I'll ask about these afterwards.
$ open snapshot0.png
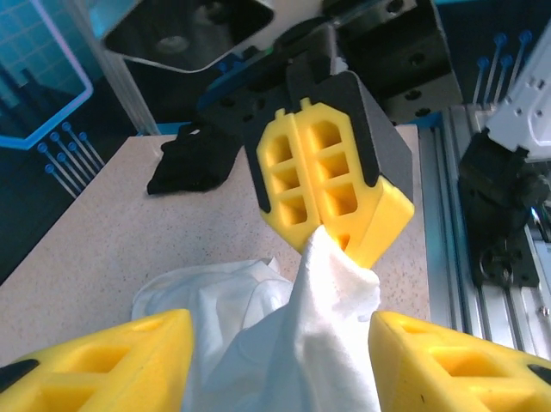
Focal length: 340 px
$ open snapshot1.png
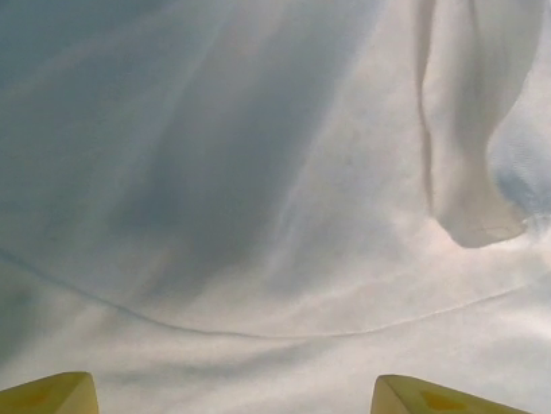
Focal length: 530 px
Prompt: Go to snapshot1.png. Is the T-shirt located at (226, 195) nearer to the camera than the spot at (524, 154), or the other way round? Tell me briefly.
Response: The T-shirt located at (226, 195) is closer.

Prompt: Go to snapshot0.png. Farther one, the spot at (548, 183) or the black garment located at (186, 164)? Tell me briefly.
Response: I think the black garment located at (186, 164).

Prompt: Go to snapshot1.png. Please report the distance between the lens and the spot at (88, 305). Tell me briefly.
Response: 11.5 cm, roughly.

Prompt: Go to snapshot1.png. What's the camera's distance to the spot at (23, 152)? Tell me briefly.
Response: Roughly 10.5 cm from the viewpoint.

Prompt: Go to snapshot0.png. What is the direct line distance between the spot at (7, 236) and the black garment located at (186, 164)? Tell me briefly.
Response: Estimated: 34.6 cm.

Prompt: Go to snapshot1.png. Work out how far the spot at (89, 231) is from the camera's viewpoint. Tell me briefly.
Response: I'd estimate 11.4 cm.

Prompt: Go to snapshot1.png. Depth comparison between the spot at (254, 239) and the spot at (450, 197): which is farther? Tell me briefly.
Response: The spot at (450, 197) lies farther out.

